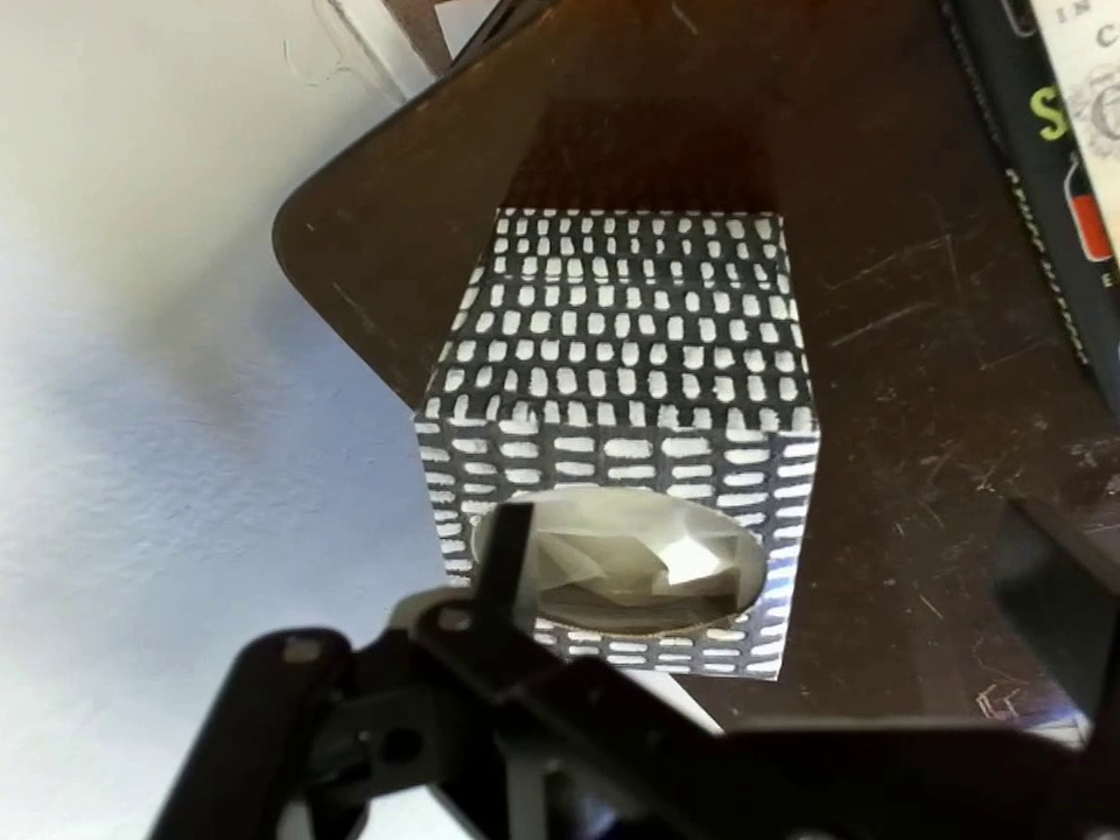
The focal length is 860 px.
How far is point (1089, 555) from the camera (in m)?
0.132
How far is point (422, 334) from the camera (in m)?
0.370
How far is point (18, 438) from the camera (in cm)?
48.2
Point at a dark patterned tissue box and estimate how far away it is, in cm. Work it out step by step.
Pixel: (622, 380)
Edges: (415, 421), (817, 450)
Size in pixels = sqrt((817 - 415)^2 + (450 - 421)^2) = 403 px
True size ≈ 10.8 cm
Depth = focal length * true size / size in pixels = 860 * 10.8 / 403 = 23.0 cm
